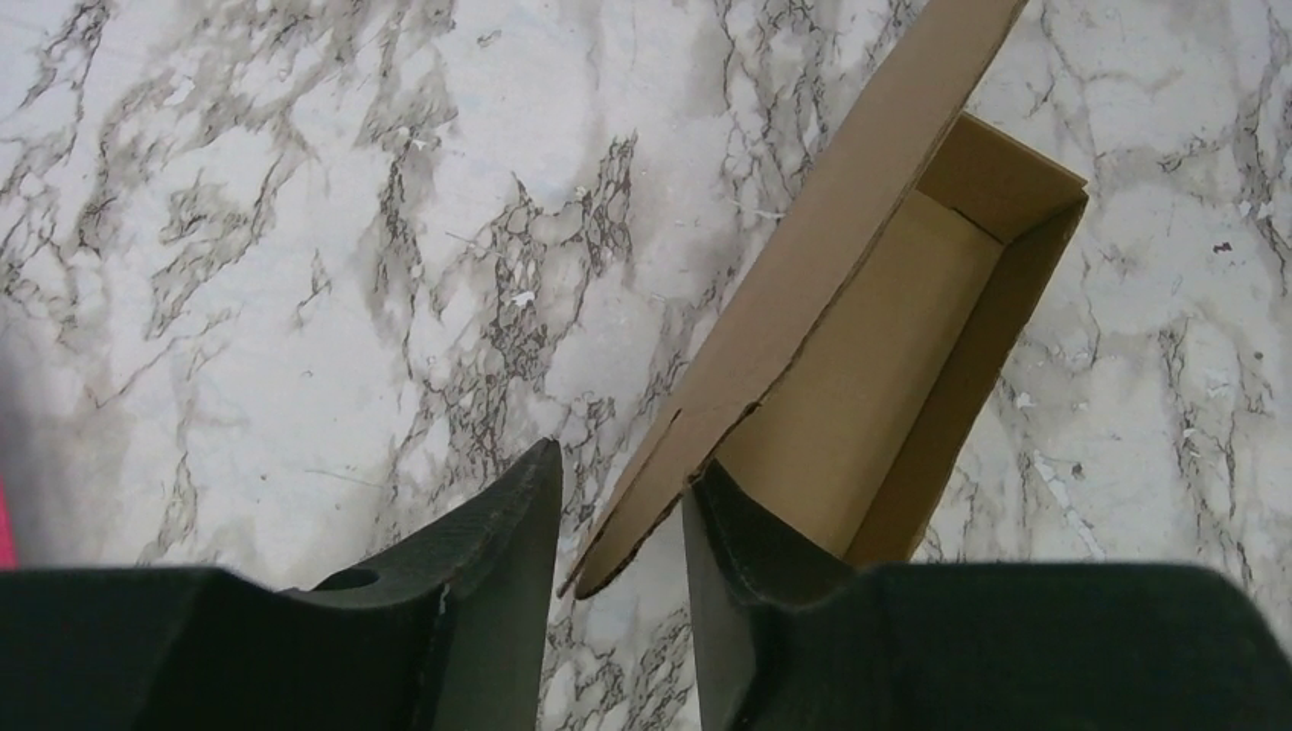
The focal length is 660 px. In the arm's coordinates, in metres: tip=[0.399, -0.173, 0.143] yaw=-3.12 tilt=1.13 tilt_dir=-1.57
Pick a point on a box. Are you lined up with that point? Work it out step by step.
Box: at (828, 399)
Spot straight below the gripper: (621, 497)
Error right in the picture ~ 0.087 m
Error up in the picture ~ 0.041 m
Picture right, in the arm's axes = (cos(yaw), sin(yaw)) = (cos(-3.12), sin(-3.12)) = (-1.000, -0.022)
Picture up, in the arm's axes = (-sin(yaw), cos(yaw)) = (0.022, -1.000)
Move = error right * picture right + error up * picture up = 0.087 * (-1.000, -0.022) + 0.041 * (0.022, -1.000) = (-0.086, -0.043) m
Goal = tip + move = (0.399, -0.173) + (-0.086, -0.043) = (0.313, -0.216) m
Distance to move = sqrt((-0.086)**2 + (-0.043)**2) = 0.096 m
Lined up (within 0.02 m)? 0.096 >= 0.02, so no
